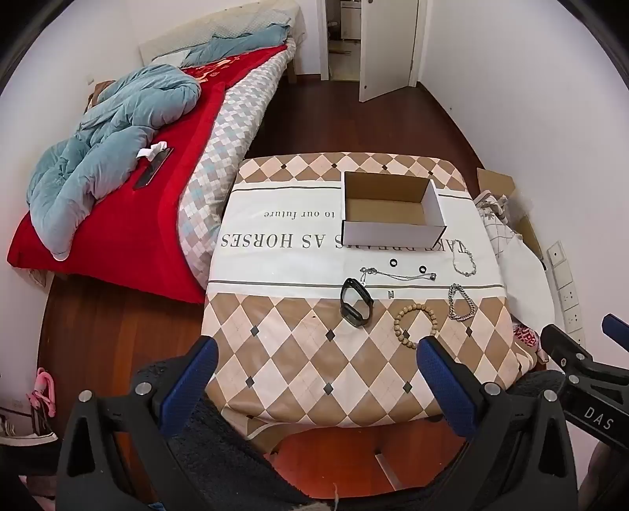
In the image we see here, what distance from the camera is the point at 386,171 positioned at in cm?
52.5

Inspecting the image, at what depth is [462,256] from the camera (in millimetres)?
417

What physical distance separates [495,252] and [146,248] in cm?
110.3

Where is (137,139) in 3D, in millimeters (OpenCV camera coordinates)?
(-562, -398, 521)

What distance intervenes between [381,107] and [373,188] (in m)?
1.554

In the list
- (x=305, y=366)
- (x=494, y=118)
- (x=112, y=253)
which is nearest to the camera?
(x=305, y=366)

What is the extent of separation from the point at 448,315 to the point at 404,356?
0.110m

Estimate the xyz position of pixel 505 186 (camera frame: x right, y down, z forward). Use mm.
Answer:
(857, -365, 803)

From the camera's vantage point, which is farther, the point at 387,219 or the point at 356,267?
the point at 387,219

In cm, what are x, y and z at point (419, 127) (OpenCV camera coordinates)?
(72.0, -97.5, 138.2)

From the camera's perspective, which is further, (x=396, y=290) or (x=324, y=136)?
(x=324, y=136)

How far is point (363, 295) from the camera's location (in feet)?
1.252

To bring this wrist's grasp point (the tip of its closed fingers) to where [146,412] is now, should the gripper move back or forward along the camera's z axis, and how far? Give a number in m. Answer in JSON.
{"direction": "back", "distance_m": 0.082}

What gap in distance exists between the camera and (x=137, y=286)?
655 millimetres

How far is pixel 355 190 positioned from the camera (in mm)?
468

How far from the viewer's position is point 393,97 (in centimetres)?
162.4

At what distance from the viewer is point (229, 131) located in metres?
0.633

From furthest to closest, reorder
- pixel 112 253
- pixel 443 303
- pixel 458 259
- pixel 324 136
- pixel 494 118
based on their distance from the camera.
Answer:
pixel 324 136, pixel 494 118, pixel 112 253, pixel 458 259, pixel 443 303

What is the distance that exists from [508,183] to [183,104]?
1.362 m

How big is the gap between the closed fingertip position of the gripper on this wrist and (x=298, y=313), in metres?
0.256

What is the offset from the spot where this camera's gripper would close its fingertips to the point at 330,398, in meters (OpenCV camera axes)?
(0.021, 0.159, 0.188)

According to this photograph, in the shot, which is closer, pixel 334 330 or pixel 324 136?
pixel 334 330

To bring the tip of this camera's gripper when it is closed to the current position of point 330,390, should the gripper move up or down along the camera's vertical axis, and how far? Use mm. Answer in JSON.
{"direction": "down", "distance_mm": 148}

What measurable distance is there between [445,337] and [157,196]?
66.3cm

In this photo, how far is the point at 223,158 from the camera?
58.0cm

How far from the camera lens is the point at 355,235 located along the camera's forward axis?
410 millimetres

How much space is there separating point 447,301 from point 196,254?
53.1cm
